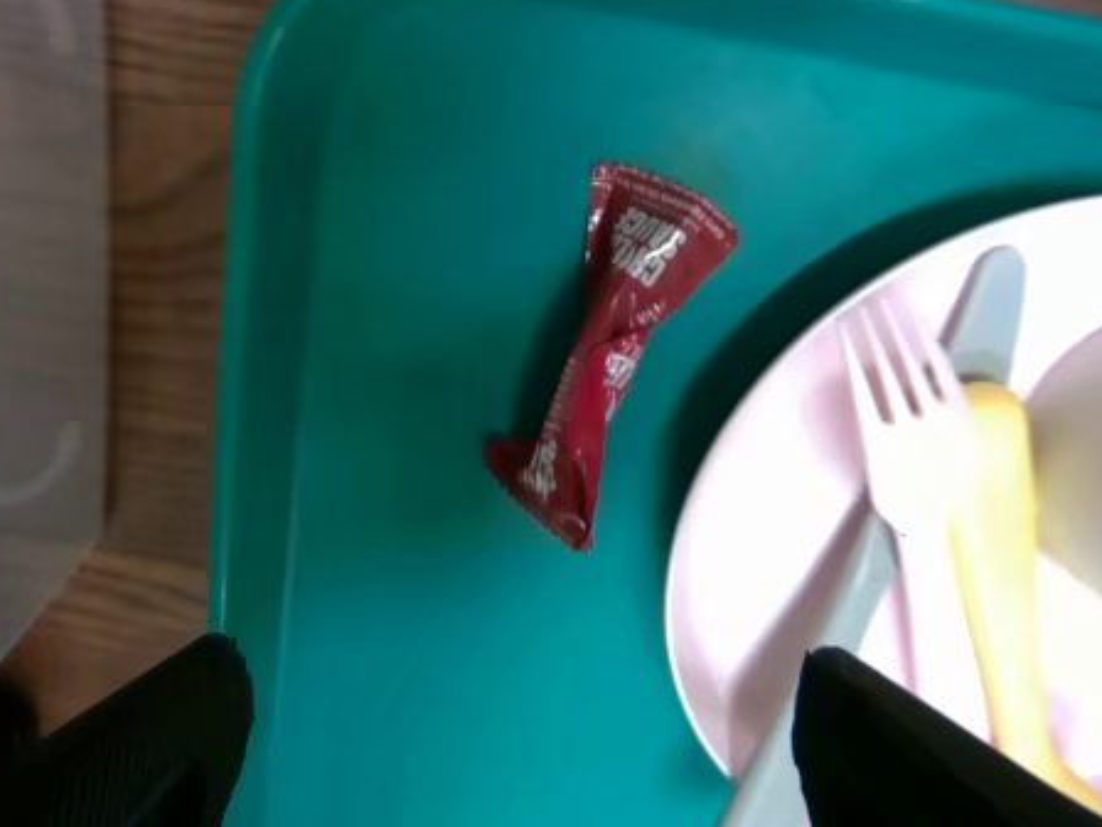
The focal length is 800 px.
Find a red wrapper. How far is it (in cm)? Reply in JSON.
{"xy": [660, 235], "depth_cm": 16.6}
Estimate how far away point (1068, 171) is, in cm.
17.3
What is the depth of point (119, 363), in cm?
20.2
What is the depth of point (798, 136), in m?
0.173
